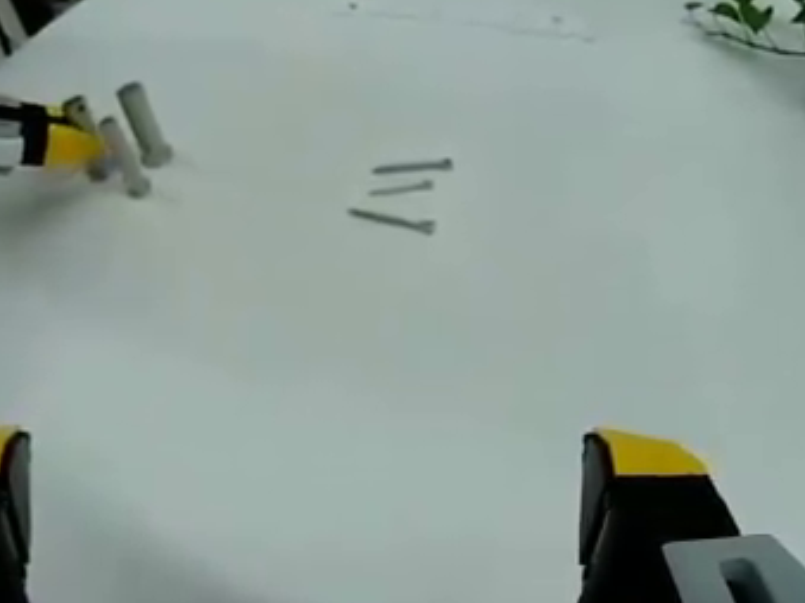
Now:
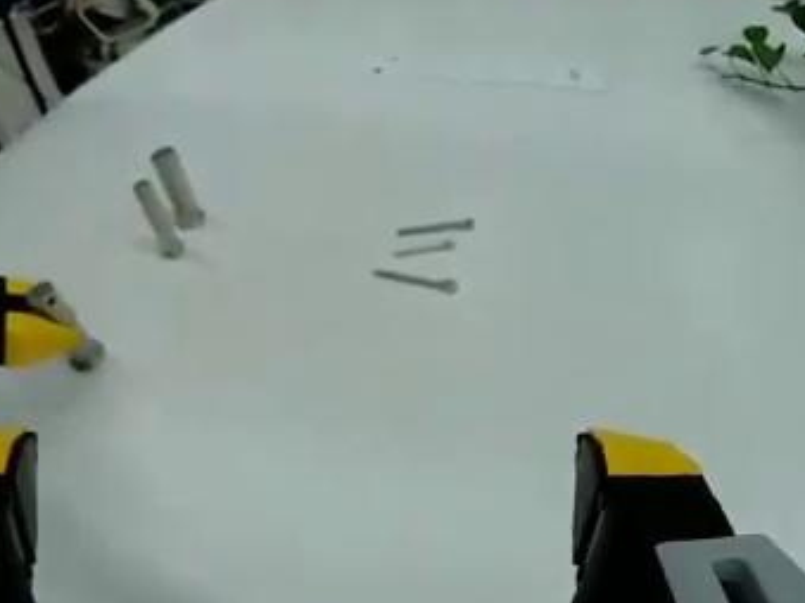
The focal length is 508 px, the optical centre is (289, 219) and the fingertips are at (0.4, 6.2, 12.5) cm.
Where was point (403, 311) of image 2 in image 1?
[377, 252]
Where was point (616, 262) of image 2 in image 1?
[597, 211]
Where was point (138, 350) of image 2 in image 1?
[101, 284]
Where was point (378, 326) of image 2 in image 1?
[350, 267]
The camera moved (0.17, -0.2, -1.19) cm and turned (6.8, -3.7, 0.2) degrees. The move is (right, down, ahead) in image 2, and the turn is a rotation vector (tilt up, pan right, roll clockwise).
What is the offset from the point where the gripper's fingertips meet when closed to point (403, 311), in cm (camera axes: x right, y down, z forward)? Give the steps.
Same point in image 1: (377, 252)
Lens distortion: too large to triangulate
Depth by eye ≈ 28.7 cm
Right of the camera ≈ 6.7 cm
Down from the camera ≈ 5.4 cm
Offset = (right, down, depth) - fingertips = (6.7, 5.4, 28.7) - (0.4, 6.2, 12.5) = (6.3, -0.8, 16.2) cm
Between the fingers? no
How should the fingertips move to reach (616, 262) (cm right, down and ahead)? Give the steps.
Same point in image 1: (597, 211)
Lens distortion: too large to triangulate
Depth by eye ≈ 27.3 cm
Right of the camera ≈ 20.7 cm
Down from the camera ≈ 2.7 cm
Offset = (right, down, depth) - fingertips = (20.7, 2.7, 27.3) - (0.4, 6.2, 12.5) = (20.3, -3.5, 14.8) cm
Between the fingers? no
